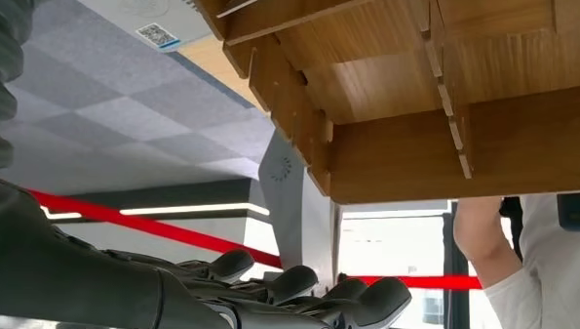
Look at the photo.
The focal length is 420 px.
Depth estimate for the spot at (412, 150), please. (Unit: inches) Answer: The spot at (412, 150) sits about 11.0 in away.
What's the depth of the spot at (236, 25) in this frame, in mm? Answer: Close to 219 mm.
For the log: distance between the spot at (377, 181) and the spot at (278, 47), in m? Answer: Best guess: 0.110 m.
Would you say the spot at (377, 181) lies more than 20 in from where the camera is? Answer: No.
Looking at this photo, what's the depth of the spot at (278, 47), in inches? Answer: I'd say 10.4 in.
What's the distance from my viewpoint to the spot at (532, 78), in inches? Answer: 9.6 in, roughly.
